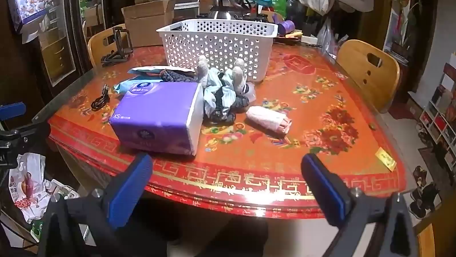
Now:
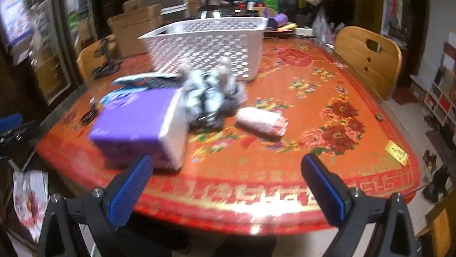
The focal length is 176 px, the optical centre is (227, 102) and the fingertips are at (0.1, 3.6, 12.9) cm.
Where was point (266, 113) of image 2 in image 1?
[273, 112]
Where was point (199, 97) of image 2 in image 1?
[214, 93]
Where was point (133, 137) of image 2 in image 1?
[157, 123]
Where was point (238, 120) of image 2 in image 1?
[247, 116]
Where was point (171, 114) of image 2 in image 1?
[193, 106]
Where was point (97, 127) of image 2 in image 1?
[117, 113]
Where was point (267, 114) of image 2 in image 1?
[274, 113]
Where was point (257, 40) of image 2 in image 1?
[268, 45]
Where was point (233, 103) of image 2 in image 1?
[243, 101]
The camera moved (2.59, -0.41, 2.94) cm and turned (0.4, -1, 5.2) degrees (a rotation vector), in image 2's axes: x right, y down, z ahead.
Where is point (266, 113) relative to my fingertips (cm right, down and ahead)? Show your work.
Match in image 1: (273, 112)
Lens distortion: too large to triangulate
Depth ≈ 25.5 cm
Right of the camera = (x - centre x) * depth / focal length = (266 - 227) * 25.5 / 176 = 5.7 cm
Down from the camera = (y - centre y) * depth / focal length = (113 - 102) * 25.5 / 176 = 1.6 cm
Offset = (right, down, depth) - fingertips = (5.7, 1.6, 25.5) - (0.1, 3.6, 12.9) = (5.6, -2.0, 12.6) cm
Between the fingers? no
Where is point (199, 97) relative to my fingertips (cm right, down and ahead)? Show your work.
Match in image 1: (214, 93)
Lens distortion: too large to triangulate
Depth ≈ 26.5 cm
Right of the camera = (x - centre x) * depth / focal length = (199 - 227) * 26.5 / 176 = -4.2 cm
Down from the camera = (y - centre y) * depth / focal length = (97 - 102) * 26.5 / 176 = -0.8 cm
Offset = (right, down, depth) - fingertips = (-4.2, -0.8, 26.5) - (0.1, 3.6, 12.9) = (-4.3, -4.4, 13.6) cm
Between the fingers? no
